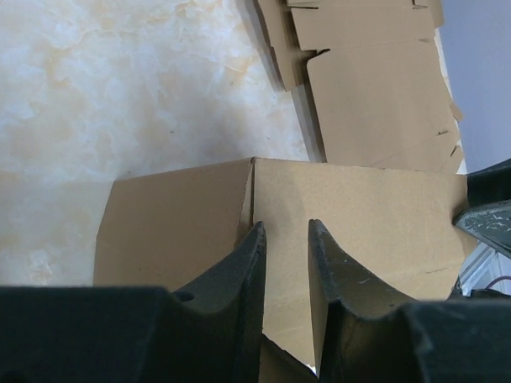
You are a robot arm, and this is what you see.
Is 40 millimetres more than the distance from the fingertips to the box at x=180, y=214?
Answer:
no
